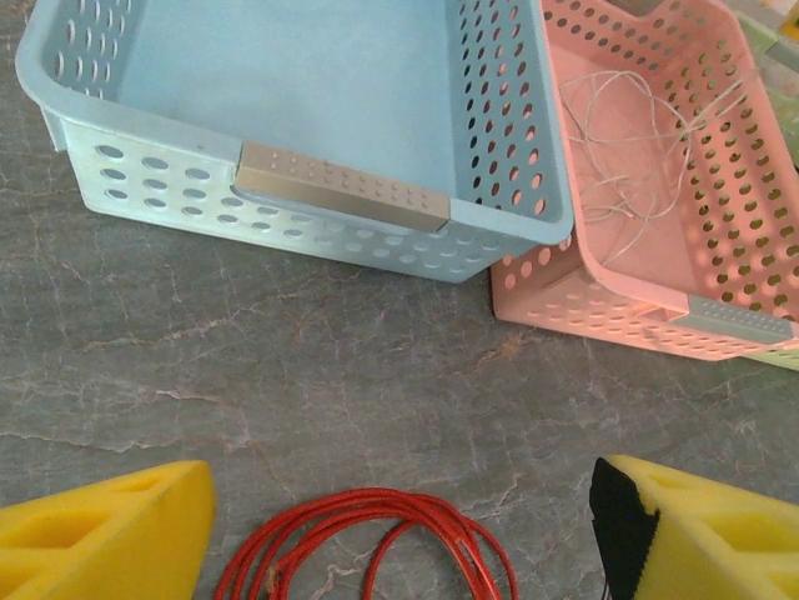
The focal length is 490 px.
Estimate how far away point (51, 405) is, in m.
0.183
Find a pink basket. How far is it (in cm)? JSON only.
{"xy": [739, 228], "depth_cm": 35.5}
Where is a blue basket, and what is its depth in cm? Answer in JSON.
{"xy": [378, 134], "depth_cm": 29.7}
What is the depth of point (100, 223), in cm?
21.4
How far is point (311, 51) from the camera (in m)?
0.299
